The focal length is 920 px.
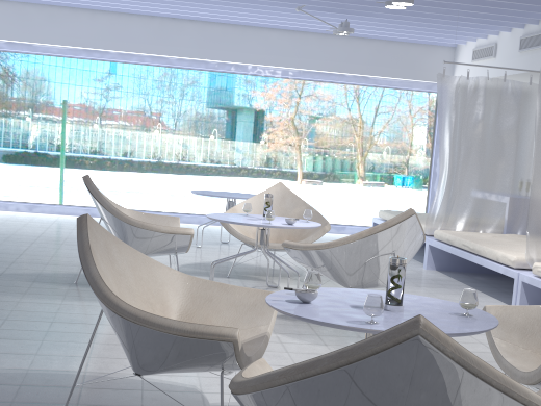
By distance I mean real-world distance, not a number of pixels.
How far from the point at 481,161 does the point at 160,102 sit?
5.52 m

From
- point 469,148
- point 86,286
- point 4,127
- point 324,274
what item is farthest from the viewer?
point 4,127

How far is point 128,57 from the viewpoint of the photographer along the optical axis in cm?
1120

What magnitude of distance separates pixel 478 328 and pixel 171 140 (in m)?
10.2

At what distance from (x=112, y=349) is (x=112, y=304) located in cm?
155

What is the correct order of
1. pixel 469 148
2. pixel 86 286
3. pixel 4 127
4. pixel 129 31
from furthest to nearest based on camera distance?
pixel 4 127
pixel 129 31
pixel 469 148
pixel 86 286

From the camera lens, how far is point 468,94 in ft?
28.8

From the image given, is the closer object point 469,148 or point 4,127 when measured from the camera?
point 469,148

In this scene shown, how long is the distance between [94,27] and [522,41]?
4916 mm

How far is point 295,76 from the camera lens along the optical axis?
11.5m

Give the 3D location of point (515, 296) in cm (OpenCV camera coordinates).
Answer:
(178, 68, 664)

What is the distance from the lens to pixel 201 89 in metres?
13.0

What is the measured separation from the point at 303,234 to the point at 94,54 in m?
4.72

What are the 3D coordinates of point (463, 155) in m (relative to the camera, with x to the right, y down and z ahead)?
(1.85, -0.45, 8.81)

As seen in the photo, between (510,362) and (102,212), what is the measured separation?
3.45 m

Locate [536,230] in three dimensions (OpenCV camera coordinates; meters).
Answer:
(1.92, 0.20, 6.62)

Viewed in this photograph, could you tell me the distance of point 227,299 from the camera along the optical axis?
3819 millimetres

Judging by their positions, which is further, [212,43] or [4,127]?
[4,127]

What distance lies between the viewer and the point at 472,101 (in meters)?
8.76

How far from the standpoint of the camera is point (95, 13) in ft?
36.0

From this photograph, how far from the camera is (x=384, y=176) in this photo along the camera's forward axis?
1342 centimetres

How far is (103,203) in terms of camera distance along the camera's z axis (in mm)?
6194

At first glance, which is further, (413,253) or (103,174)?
(103,174)
